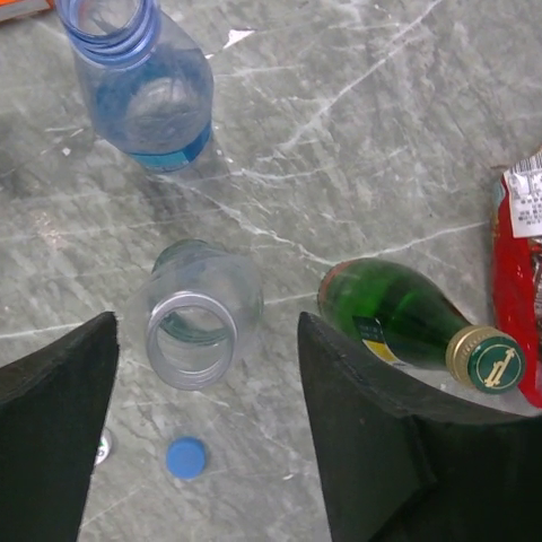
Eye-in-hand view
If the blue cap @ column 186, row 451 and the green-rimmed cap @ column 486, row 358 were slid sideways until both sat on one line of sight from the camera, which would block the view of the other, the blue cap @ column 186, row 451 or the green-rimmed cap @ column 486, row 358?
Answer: the green-rimmed cap
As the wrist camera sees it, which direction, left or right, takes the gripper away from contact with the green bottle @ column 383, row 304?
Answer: left
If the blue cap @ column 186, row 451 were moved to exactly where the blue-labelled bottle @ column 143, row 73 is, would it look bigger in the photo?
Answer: yes
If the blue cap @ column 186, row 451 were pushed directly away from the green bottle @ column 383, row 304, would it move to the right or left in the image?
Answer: left
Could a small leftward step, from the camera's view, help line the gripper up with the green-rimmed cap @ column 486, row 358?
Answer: no
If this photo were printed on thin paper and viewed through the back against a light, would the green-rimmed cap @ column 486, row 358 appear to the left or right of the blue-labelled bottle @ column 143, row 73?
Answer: left
